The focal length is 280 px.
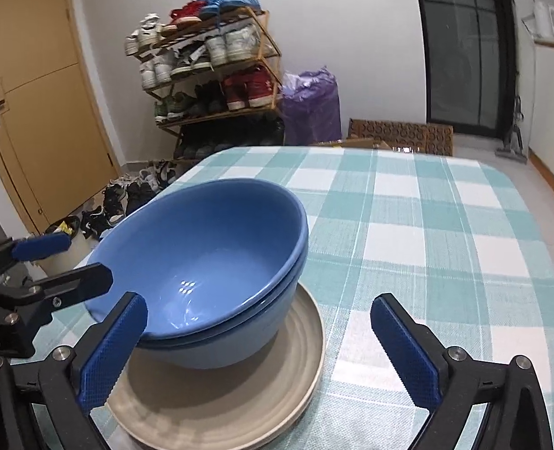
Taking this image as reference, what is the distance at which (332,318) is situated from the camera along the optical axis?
250 mm

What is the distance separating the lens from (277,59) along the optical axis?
3.605 feet

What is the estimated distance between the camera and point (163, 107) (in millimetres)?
1204

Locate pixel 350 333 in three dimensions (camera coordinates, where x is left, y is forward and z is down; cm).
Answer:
(-6.9, 23.3, 10.0)

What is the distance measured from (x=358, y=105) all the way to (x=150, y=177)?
1.225 m

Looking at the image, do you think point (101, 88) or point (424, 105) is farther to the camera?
point (101, 88)

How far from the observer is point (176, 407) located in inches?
6.73

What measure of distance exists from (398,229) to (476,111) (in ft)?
5.911

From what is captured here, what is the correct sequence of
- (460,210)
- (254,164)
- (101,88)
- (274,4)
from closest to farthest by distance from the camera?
(460,210)
(254,164)
(274,4)
(101,88)

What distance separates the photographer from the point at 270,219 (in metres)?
0.227

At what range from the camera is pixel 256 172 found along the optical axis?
539 millimetres

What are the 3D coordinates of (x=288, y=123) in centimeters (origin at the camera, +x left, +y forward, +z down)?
(-4.9, 100.9, -39.0)

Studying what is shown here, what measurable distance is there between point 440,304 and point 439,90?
1814mm

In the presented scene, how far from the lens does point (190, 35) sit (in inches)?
43.76

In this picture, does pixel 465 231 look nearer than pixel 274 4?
Yes

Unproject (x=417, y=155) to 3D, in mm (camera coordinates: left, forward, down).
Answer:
(-297, 508, -143)

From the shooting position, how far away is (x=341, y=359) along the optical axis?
21.3 centimetres

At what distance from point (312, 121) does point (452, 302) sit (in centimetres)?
86.6

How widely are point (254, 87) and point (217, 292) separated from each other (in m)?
0.993

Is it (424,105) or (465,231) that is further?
(424,105)

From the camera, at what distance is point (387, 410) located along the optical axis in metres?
0.165

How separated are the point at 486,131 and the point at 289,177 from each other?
1.825 metres

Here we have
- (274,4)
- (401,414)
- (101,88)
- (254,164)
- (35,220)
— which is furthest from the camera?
(101,88)
